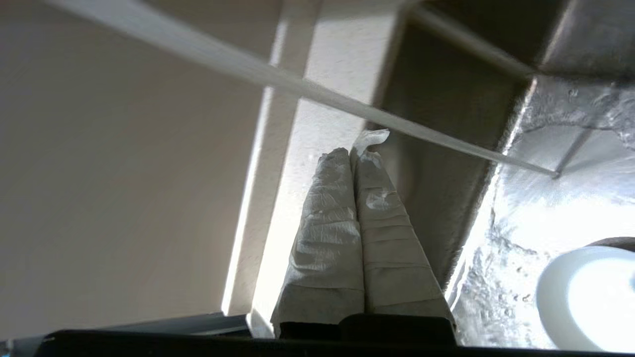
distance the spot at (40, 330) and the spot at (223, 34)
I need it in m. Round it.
0.42 meters
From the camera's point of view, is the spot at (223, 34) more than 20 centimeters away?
yes
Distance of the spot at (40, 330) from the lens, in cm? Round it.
39 centimeters
